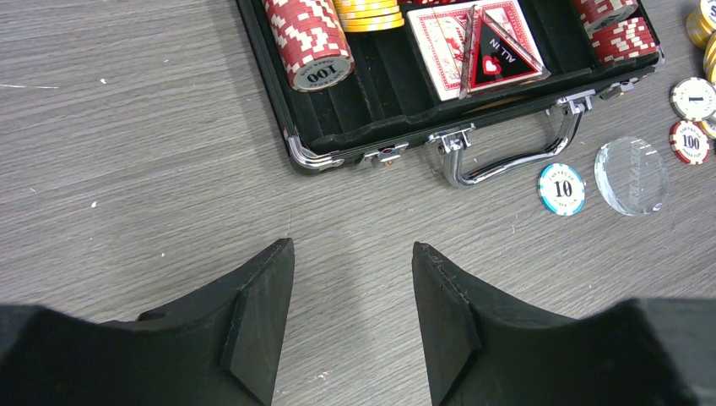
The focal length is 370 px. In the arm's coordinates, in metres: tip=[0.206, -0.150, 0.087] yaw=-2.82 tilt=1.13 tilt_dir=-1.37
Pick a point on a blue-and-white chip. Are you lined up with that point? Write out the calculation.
Blue-and-white chip: at (560, 185)
Where the gripper would land if lowered vertically: (322, 263)
Error right in the image ≈ 0.177 m
Error up in the image ≈ 0.060 m
Image right, in the arm's axes = (cos(yaw), sin(yaw)) = (cos(-2.82), sin(-2.82)) = (-0.949, -0.316)
Image up, in the arm's axes = (-sin(yaw), cos(yaw)) = (0.316, -0.949)
Move = error right × image right + error up × image up = 0.177 × (-0.949, -0.316) + 0.060 × (0.316, -0.949) = (-0.149, -0.113) m
New position = tip + move = (0.206, -0.150) + (-0.149, -0.113) = (0.057, -0.263) m
Length of the move = √((-0.149)² + (-0.113)²) = 0.187 m
Lined up (within 0.02 m)? 0.187 ≥ 0.02, so no
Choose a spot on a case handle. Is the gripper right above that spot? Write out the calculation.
Case handle: at (575, 105)
Where the gripper would land if lowered vertically: (322, 263)
Error right in the image ≈ 0.169 m
Error up in the image ≈ 0.108 m
Image right, in the arm's axes = (cos(yaw), sin(yaw)) = (cos(-2.82), sin(-2.82)) = (-0.949, -0.316)
Image up, in the arm's axes = (-sin(yaw), cos(yaw)) = (0.316, -0.949)
Move = error right × image right + error up × image up = 0.169 × (-0.949, -0.316) + 0.108 × (0.316, -0.949) = (-0.126, -0.156) m
New position = tip + move = (0.206, -0.150) + (-0.126, -0.156) = (0.080, -0.306) m
Length of the move = √((-0.126)² + (-0.156)²) = 0.201 m
Lined up (within 0.02 m)? 0.201 ≥ 0.02, so no
